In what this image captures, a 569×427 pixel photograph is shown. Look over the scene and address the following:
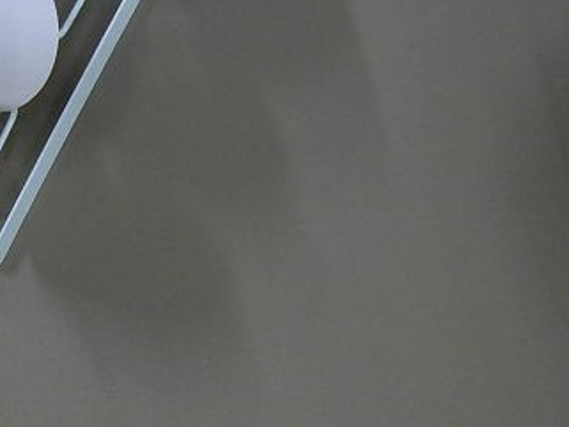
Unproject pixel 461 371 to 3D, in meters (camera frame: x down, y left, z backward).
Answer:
(0.079, -0.089, -0.409)

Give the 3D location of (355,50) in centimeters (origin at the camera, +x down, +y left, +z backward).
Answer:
(-8.6, -3.8, -43.6)

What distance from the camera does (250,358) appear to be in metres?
0.43

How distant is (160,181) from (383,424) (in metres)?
0.17

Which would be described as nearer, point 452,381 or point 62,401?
point 452,381

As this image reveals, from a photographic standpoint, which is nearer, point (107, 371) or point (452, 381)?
point (452, 381)

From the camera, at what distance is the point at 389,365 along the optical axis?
41.6 cm

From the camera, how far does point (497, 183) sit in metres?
0.41

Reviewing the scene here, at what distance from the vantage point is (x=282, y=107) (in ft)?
1.45

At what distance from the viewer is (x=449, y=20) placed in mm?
427

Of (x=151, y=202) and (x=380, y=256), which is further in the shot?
(x=151, y=202)

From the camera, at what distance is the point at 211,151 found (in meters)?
0.45

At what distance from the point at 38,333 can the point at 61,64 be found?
0.489 feet

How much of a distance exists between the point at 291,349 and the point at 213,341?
42mm

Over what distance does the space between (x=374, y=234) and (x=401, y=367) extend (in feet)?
0.23

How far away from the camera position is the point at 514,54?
1.373ft

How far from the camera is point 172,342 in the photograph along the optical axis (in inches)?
17.34

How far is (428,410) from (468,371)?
0.03 meters

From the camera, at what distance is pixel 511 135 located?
41.5 cm

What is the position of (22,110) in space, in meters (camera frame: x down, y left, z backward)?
(-0.057, 0.145, -0.467)

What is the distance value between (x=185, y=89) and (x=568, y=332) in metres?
0.24
